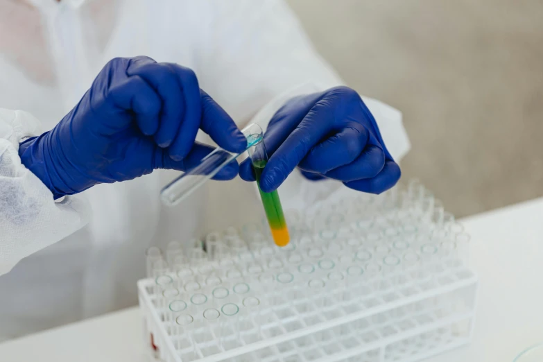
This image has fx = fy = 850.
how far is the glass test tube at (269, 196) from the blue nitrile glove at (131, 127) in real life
10.3 cm.
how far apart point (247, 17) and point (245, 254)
24.2 cm.
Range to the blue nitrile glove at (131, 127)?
55.3 cm.
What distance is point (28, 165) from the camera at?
56.4 cm.
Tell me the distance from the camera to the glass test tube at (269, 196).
57.6 cm.
